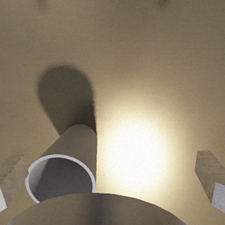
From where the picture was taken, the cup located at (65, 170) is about 0.248 m away.
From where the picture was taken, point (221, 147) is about 0.272 m away.
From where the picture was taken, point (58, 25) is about 0.232 m away.
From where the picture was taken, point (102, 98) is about 0.258 m away.
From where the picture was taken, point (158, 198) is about 0.305 m away.
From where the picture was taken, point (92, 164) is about 0.198 m away.
